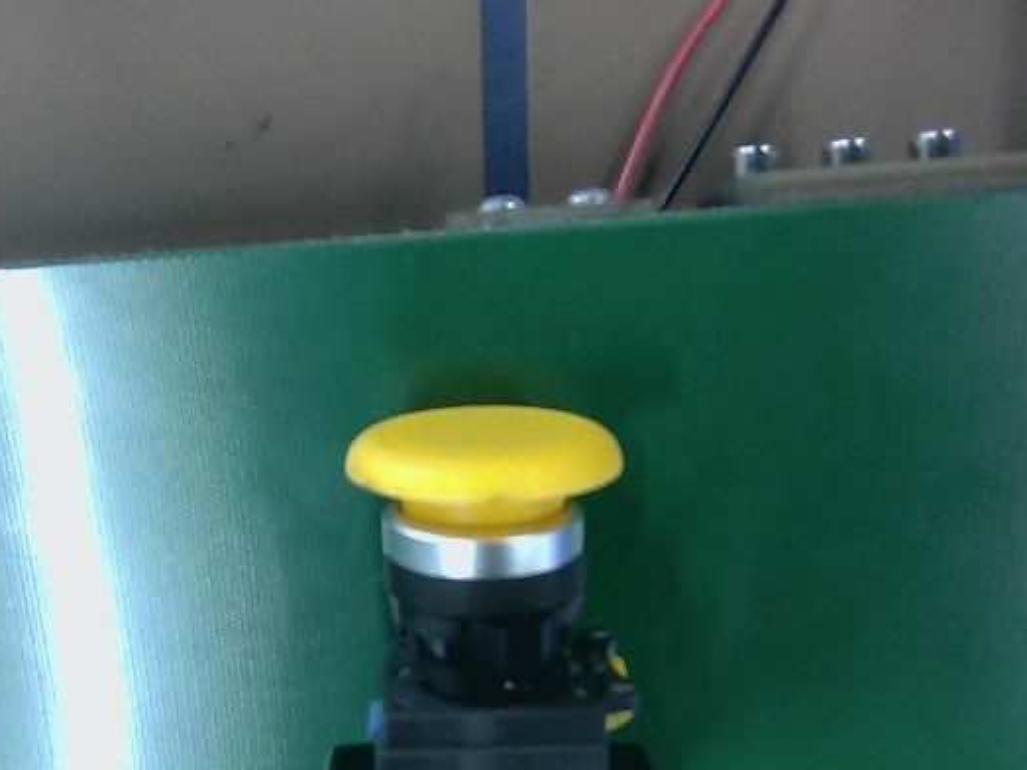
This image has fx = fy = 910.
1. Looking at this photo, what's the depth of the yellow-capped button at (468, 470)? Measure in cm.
12.7
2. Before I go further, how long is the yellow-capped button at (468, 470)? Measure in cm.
4.0
